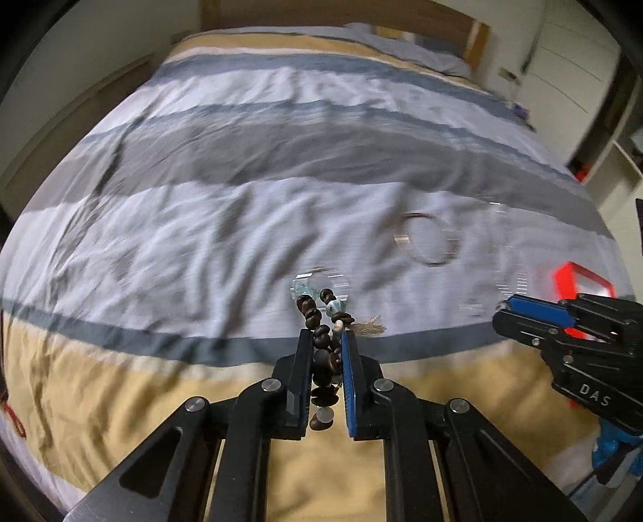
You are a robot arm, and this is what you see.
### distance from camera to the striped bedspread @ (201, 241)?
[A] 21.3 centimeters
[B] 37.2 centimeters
[A]

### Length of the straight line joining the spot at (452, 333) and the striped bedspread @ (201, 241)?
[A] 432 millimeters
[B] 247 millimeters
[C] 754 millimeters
[B]

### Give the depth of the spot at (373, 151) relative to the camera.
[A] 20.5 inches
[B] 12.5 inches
[B]

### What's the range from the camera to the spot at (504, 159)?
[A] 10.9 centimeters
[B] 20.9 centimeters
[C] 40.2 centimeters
[C]

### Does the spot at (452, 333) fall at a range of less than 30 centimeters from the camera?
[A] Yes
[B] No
[A]

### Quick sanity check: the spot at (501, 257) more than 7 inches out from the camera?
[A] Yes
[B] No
[A]

